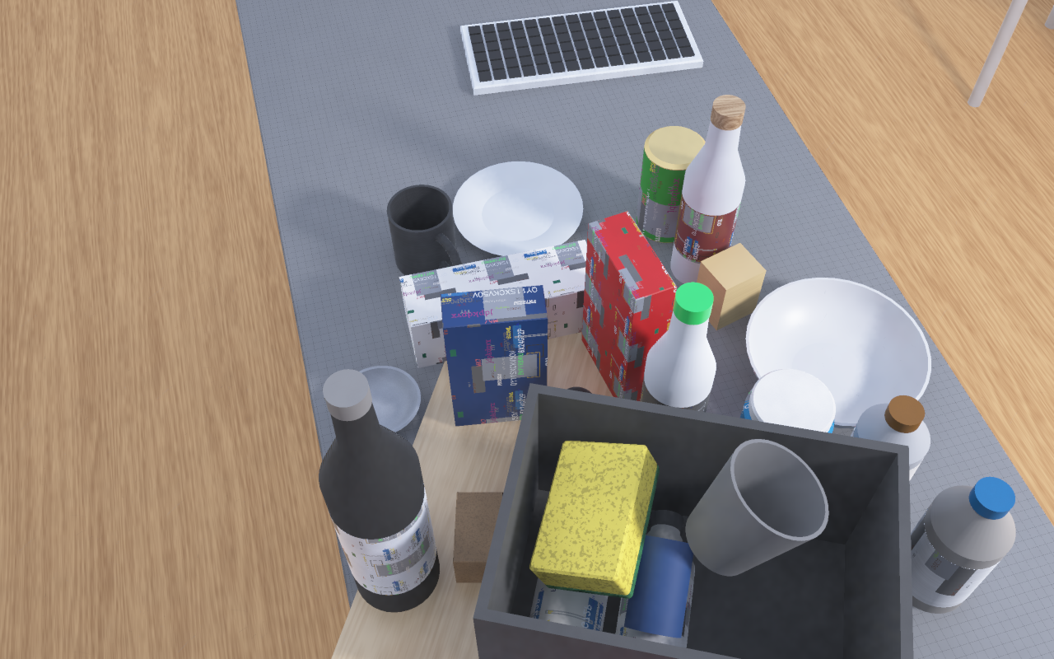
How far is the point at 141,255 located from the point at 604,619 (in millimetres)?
1497

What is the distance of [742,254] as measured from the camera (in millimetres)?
1035

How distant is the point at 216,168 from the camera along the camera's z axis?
7.170 feet

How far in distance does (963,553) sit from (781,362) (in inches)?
11.52

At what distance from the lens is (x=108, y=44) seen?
244.3 centimetres

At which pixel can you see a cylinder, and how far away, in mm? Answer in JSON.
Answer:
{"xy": [660, 588], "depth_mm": 771}

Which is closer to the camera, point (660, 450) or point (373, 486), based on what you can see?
point (373, 486)

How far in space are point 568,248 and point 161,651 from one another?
3.248 feet

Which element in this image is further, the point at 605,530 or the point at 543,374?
the point at 543,374

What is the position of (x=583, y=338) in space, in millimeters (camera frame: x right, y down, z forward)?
(59, 10, 1046)

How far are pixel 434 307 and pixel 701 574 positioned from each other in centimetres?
35.7

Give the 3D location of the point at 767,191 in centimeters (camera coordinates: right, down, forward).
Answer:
(28.2, -16.2, 118.3)

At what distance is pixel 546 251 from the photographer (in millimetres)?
1035

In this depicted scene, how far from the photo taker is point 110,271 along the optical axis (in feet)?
6.613

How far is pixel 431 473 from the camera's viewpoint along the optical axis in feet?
3.159

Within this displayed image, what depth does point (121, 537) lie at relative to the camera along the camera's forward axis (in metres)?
1.673

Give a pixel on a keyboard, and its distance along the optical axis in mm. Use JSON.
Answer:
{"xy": [578, 47], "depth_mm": 1317}

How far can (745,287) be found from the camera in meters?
1.026

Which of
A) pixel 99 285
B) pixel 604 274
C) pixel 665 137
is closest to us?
pixel 604 274
